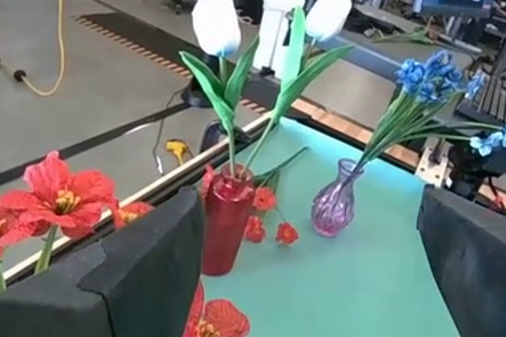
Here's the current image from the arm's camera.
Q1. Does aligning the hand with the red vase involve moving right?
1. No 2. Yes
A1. 1.

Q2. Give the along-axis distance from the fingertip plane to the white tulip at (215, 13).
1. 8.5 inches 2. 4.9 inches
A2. 1.

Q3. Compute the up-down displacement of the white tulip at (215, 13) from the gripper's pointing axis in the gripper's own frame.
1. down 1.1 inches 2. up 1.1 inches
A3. 2.

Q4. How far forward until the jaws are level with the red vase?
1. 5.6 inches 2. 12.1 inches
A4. 2.

